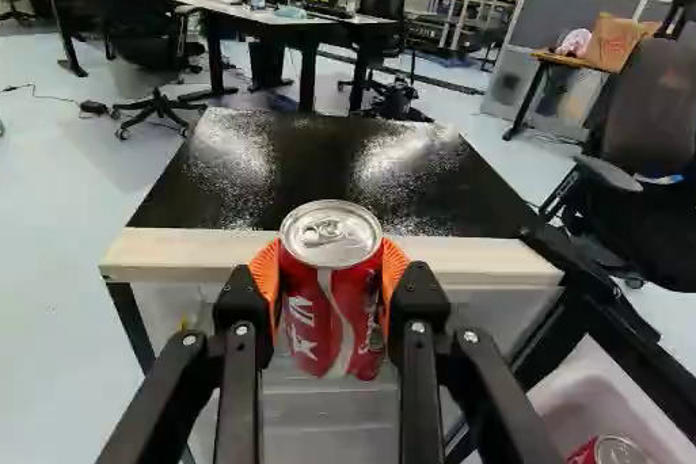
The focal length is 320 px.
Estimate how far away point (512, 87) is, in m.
3.15
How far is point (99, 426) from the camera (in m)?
0.82
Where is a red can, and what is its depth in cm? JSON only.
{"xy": [331, 307], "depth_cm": 17.6}
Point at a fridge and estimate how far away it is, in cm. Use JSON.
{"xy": [305, 163], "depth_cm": 44.4}
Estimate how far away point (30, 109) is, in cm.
233.4
